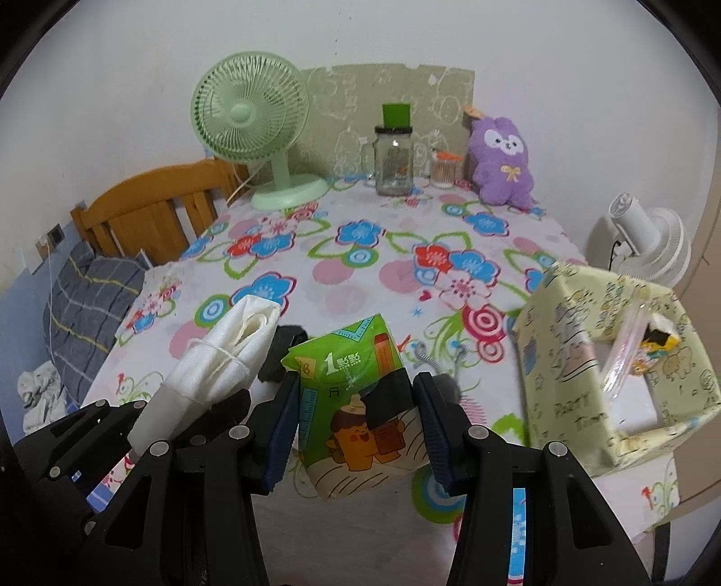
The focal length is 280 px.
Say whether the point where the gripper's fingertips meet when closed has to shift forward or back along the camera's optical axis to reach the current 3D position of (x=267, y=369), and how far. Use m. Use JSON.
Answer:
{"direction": "forward", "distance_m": 0.088}

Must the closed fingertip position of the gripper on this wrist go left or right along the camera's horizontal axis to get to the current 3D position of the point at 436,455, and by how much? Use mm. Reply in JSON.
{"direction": "right", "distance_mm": 25}

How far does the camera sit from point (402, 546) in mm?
136

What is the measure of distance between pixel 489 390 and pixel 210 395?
0.714 ft

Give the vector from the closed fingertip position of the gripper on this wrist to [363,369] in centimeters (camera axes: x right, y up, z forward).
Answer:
(0.1, 1.1, -1.3)

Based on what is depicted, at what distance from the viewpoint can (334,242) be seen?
40.3cm

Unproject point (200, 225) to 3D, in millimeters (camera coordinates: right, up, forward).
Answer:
(-480, 256, 722)

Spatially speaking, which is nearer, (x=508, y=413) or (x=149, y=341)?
(x=508, y=413)

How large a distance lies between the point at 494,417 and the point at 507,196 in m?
0.449

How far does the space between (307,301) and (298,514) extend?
0.223 meters

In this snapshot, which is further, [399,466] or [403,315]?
[403,315]

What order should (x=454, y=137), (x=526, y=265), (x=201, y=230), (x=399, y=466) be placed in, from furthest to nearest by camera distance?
(x=201, y=230) > (x=454, y=137) > (x=526, y=265) > (x=399, y=466)

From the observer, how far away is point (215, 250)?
16.62 inches

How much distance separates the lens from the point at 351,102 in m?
0.497

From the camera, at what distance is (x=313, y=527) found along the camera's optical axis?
15.0 cm

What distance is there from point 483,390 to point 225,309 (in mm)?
298

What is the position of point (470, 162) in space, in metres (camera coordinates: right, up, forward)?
(0.256, 0.335, 0.534)

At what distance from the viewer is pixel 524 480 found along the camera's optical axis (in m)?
0.061

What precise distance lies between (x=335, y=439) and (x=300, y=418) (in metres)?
0.018

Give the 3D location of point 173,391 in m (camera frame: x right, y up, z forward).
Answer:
(-0.067, -0.030, 0.082)

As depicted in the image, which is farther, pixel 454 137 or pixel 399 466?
pixel 454 137

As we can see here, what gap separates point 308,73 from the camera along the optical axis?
1.469ft

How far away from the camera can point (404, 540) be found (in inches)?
5.49

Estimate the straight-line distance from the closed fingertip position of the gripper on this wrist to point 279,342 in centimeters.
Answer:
11.2

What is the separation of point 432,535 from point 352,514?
0.059 metres

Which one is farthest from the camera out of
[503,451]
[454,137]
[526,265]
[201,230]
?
[201,230]

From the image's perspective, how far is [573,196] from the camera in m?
0.549
